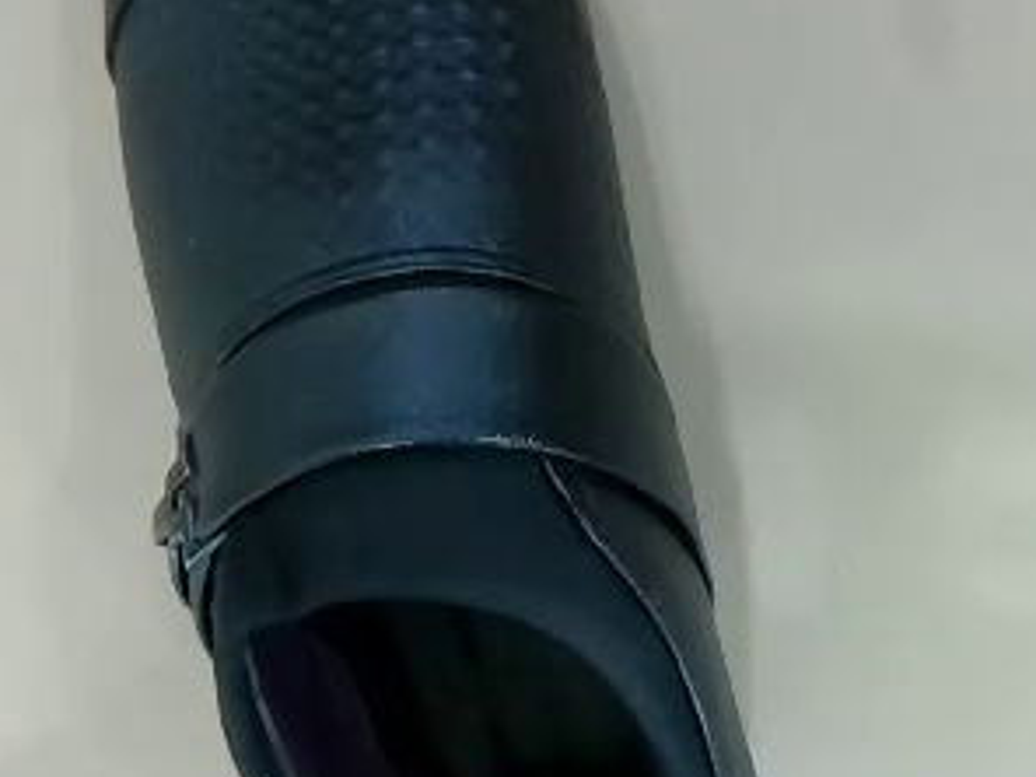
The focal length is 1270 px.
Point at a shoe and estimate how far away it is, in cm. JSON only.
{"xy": [432, 523], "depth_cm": 14.5}
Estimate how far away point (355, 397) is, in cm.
15.2
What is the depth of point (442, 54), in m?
0.167
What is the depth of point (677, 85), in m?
0.226
